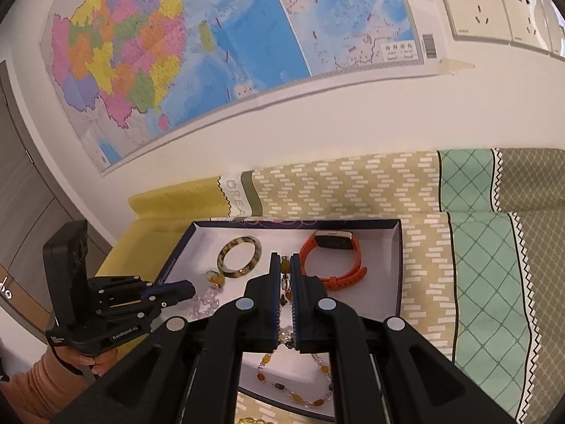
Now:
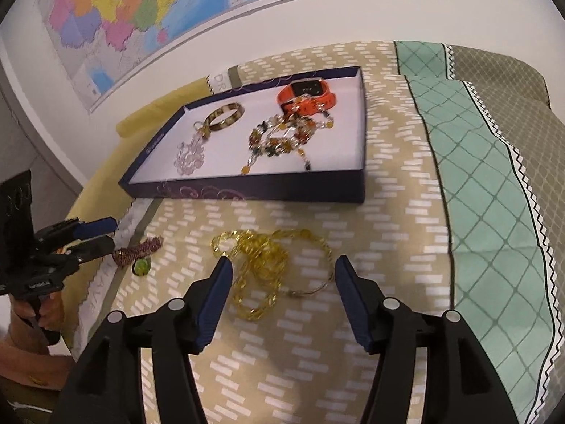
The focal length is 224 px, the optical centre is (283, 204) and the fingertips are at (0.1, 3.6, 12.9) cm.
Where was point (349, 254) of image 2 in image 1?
out of view
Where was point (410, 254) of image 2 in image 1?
out of view
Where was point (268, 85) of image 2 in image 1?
[288, 226]
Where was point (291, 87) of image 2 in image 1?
[315, 239]
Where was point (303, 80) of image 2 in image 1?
[330, 232]
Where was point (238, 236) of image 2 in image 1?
out of view
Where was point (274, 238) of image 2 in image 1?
out of view
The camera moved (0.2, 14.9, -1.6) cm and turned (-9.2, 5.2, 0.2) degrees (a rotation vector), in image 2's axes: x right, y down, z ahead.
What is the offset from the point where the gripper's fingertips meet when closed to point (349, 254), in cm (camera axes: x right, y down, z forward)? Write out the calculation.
Match in image 1: out of view, so can't triangulate
Depth ~ 12.8 cm
Right of the camera ~ 4.0 cm
Down from the camera ~ 3.0 cm
Offset = (right, down, depth) - fingertips = (4.0, 3.0, 12.8) - (0.1, 3.6, 12.9) = (3.9, -0.6, -0.1) cm
Between the fingers? maybe
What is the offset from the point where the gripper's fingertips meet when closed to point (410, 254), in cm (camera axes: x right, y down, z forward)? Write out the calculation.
Match in image 1: out of view, so can't triangulate
Depth ~ 11.4 cm
Right of the camera ~ 7.5 cm
Down from the camera ~ 2.9 cm
Offset = (right, down, depth) - fingertips = (7.5, 2.9, 11.4) - (0.1, 3.6, 12.9) = (7.4, -0.7, -1.5) cm
Between the fingers? no
